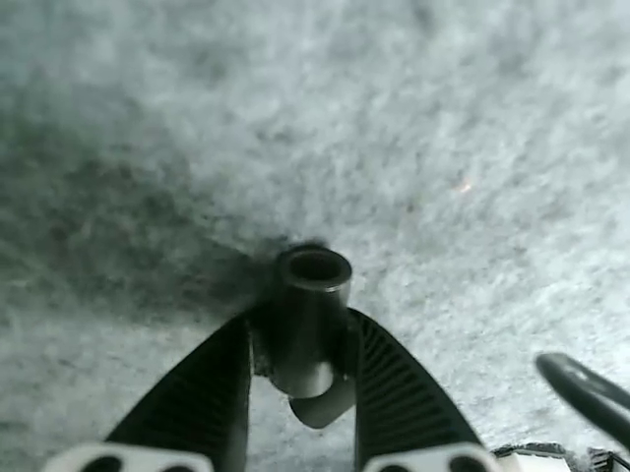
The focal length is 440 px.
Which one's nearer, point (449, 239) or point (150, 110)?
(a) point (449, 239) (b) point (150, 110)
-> b
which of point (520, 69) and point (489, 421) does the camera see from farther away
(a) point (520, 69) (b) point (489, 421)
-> b
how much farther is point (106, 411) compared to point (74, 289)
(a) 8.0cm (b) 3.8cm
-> b
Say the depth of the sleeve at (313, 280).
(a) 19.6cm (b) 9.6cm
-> b
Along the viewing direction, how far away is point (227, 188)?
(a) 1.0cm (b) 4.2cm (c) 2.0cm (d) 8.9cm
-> d
